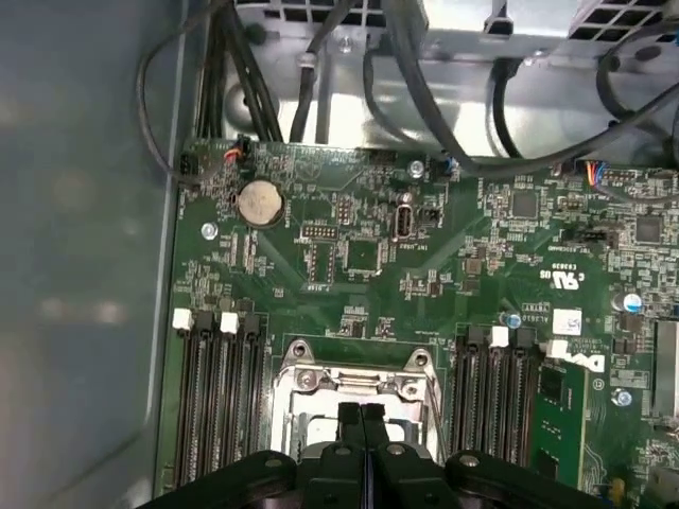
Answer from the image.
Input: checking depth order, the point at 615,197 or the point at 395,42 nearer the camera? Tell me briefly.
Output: the point at 395,42
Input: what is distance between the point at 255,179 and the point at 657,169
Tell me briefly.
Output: Close to 18.8 cm.
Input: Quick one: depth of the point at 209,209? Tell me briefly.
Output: The point at 209,209 sits about 19.8 cm away.
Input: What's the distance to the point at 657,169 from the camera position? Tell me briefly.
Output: Around 19.5 cm.
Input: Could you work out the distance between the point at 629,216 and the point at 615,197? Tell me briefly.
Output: Close to 1.1 cm.
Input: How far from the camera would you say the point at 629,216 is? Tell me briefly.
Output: Close to 19.4 cm.
